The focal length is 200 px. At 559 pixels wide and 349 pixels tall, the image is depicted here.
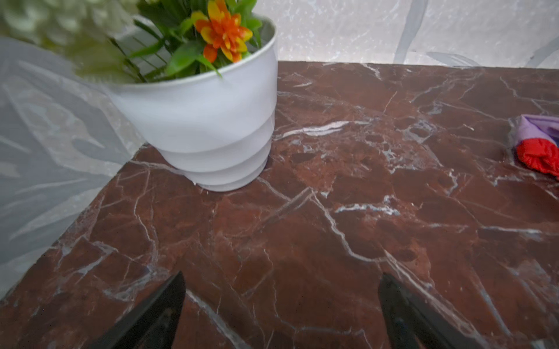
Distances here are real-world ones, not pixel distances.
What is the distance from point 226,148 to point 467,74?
38.9 cm

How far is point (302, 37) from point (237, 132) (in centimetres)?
33.9

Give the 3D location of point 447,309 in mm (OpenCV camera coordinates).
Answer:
(112, 84, 130)

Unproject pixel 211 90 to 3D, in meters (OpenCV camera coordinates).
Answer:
(-0.037, -0.043, 0.108)

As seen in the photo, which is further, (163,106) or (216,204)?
(216,204)

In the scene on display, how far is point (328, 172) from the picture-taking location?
0.21 meters

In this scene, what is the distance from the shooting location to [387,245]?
15.7 centimetres

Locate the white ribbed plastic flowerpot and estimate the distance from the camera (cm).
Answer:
(208,127), 12.5 cm

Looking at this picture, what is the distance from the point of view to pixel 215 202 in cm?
19.4

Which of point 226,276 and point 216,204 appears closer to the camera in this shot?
point 226,276

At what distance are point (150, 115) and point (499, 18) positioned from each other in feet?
1.63

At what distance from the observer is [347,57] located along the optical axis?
0.39 metres

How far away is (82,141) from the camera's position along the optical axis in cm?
24.7

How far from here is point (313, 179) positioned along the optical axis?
20.3cm

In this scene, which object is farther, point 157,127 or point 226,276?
point 226,276

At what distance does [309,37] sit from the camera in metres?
0.38

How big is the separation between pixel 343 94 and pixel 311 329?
27.8 centimetres

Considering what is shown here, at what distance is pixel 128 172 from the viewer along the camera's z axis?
0.749 ft
